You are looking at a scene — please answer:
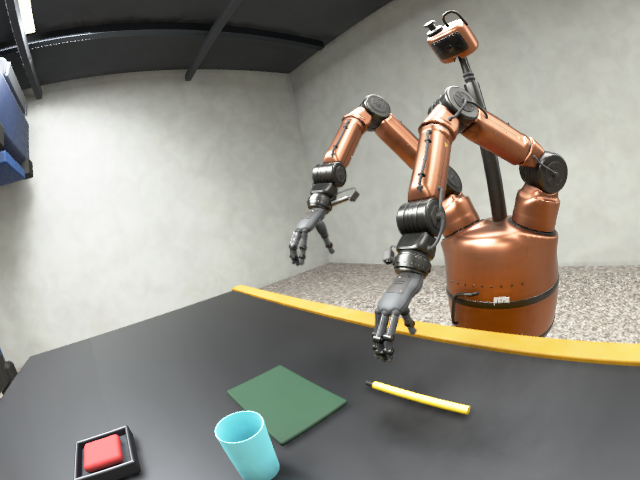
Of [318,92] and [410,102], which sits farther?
[318,92]

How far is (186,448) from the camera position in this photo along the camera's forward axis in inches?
15.01

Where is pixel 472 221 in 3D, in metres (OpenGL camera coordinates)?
(0.462, 0.056, -0.833)

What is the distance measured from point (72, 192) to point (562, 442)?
4.92m

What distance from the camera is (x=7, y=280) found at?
8.256 ft

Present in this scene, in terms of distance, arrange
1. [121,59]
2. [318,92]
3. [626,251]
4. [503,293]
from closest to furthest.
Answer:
[503,293], [626,251], [121,59], [318,92]

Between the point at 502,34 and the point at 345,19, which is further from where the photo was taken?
the point at 345,19

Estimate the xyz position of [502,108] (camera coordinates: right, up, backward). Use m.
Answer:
(2.122, 1.529, -2.825)

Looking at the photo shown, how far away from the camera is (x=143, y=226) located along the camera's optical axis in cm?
389.6

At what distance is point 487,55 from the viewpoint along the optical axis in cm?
272.8

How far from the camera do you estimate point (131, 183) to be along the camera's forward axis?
378.0 cm

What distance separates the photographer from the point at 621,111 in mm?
1740

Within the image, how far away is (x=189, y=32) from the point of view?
3033 millimetres

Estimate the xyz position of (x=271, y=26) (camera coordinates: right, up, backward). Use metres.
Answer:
(-0.724, 3.189, -3.677)

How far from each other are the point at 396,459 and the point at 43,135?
5144mm

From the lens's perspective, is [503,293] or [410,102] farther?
[410,102]

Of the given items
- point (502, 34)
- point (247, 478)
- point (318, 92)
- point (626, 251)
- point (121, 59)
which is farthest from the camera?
point (318, 92)

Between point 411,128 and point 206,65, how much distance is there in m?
3.58

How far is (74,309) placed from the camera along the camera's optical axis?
3170mm

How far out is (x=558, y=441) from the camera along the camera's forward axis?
0.23 metres

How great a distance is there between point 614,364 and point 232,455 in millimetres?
598

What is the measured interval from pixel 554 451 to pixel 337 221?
536.0 centimetres

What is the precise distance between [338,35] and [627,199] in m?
4.83
